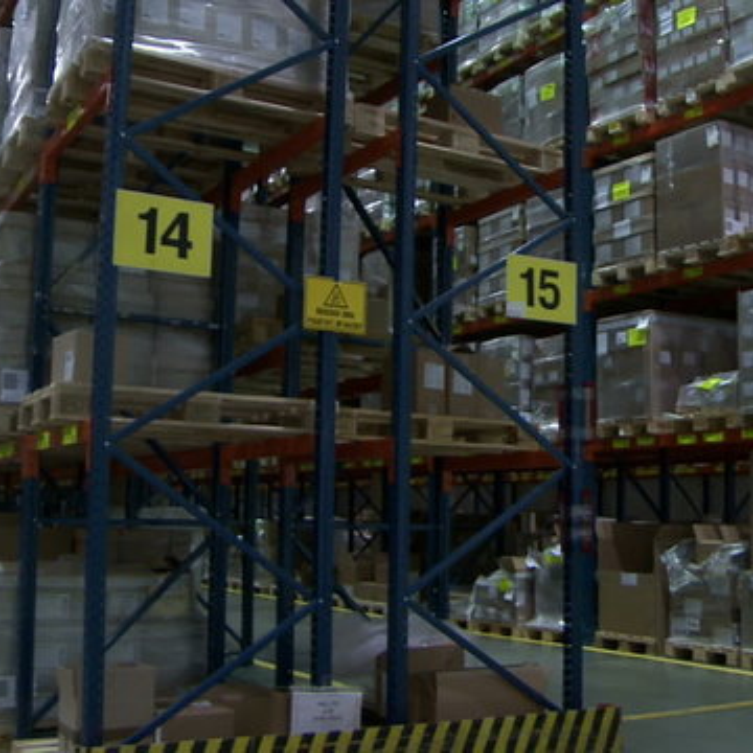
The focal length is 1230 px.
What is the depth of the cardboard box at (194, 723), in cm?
466.8
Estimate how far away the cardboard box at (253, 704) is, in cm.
487.1
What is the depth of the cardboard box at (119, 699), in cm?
471.1
